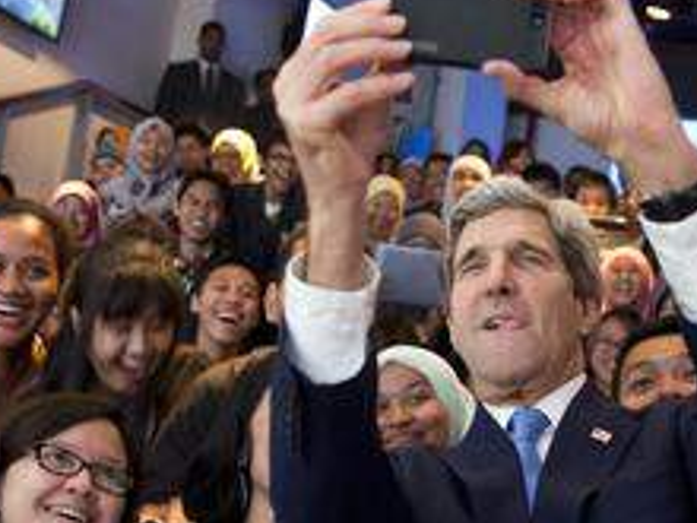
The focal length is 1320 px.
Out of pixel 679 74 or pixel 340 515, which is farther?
pixel 679 74

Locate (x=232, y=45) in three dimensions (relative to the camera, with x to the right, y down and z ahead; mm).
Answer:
(-885, -1683, 10592)

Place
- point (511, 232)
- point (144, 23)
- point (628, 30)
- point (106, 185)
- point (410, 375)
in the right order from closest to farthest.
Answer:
point (628, 30) → point (511, 232) → point (410, 375) → point (106, 185) → point (144, 23)

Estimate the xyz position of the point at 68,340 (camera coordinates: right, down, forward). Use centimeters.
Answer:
(-68, 20, 334)

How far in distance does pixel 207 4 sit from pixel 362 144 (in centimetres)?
930

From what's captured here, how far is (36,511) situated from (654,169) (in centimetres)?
130

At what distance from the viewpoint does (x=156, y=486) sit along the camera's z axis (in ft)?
8.74

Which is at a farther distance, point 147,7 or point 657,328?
point 147,7

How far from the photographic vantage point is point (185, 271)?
17.9ft

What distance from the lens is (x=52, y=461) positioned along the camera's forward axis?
2.17m

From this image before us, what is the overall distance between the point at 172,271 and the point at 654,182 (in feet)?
7.53

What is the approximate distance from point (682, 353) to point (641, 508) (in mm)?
1306

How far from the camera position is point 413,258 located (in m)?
4.62

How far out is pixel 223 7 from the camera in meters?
10.5

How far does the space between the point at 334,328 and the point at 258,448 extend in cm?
90

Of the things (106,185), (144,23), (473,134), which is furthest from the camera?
(473,134)

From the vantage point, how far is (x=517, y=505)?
54.8 inches

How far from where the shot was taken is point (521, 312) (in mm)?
1477

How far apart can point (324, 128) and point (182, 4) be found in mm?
9393

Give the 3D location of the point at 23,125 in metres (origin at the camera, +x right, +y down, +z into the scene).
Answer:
(-2.00, -0.84, 8.55)

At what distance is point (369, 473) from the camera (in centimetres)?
134

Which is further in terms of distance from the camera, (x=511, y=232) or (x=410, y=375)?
(x=410, y=375)

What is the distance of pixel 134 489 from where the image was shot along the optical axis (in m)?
2.24
